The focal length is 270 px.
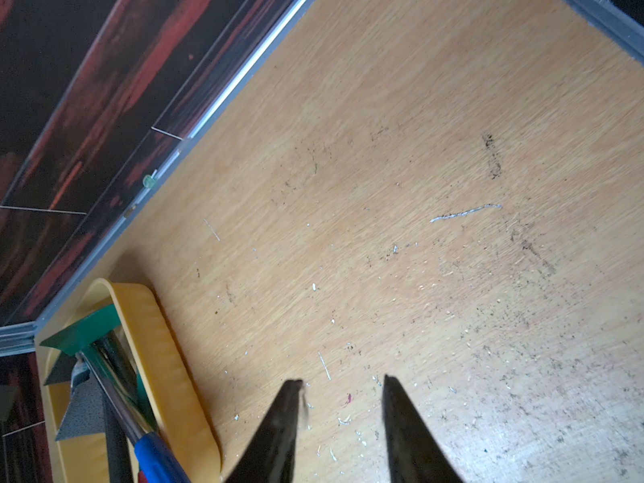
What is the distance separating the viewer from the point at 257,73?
414mm

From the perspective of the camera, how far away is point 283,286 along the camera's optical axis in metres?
0.359

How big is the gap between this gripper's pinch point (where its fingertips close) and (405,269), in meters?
0.211

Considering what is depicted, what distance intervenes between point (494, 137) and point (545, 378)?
8.29 inches

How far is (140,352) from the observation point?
38.3cm

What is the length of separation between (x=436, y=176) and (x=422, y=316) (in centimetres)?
13.8

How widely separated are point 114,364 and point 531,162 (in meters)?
0.618

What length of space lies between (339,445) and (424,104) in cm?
36.9

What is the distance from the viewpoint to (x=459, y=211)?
26.8 cm

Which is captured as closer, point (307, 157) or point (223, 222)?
point (307, 157)

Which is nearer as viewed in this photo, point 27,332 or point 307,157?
point 307,157

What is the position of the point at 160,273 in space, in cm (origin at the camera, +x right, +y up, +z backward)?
(-28.0, -5.2, -48.3)

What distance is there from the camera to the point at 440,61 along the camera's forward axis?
28.9 cm

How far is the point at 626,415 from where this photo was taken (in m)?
0.201

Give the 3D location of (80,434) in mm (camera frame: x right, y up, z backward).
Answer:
(-376, -280, -441)

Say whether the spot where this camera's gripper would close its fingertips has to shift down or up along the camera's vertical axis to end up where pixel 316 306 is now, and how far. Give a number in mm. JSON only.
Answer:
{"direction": "down", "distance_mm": 25}

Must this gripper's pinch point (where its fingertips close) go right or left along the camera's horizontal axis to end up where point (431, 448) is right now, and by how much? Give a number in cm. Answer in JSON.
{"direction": "right", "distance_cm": 3.4}

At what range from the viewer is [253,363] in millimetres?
373

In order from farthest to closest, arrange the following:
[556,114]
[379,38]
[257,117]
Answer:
[257,117] → [379,38] → [556,114]

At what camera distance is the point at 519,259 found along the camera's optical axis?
24.1 cm

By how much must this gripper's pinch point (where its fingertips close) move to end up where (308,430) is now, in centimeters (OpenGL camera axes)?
(-2.0, -16.1, -23.0)

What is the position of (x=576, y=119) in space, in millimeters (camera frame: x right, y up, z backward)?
(226, 101, -229)

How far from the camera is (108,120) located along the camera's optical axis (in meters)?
0.416

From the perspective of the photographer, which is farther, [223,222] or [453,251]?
[223,222]

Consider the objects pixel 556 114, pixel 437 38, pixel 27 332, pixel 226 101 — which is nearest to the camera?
pixel 556 114

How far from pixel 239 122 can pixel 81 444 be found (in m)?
0.546

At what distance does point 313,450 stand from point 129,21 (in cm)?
52.6
